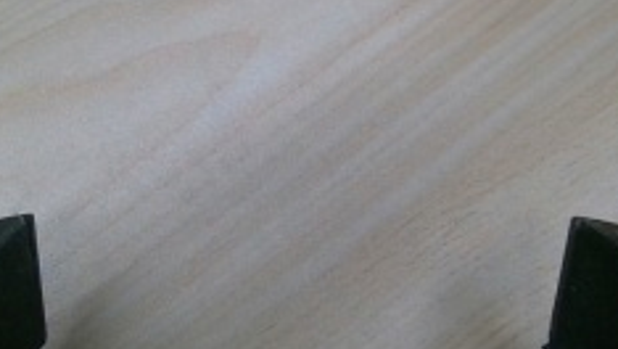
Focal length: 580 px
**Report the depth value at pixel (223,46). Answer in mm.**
129 millimeters

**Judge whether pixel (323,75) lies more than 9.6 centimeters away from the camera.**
Yes

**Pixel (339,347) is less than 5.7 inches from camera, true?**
Yes

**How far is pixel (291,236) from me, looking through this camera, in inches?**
4.4 inches

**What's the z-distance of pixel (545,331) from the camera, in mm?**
111 millimeters

